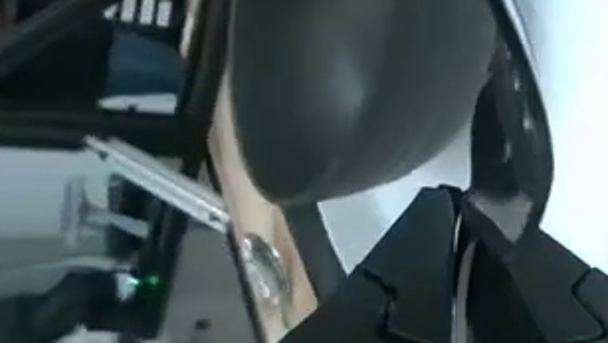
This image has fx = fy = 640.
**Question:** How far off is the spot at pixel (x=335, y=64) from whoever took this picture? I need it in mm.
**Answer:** 285

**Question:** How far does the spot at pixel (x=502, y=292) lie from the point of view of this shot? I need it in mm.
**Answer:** 78

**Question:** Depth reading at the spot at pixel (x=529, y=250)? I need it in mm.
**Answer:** 78

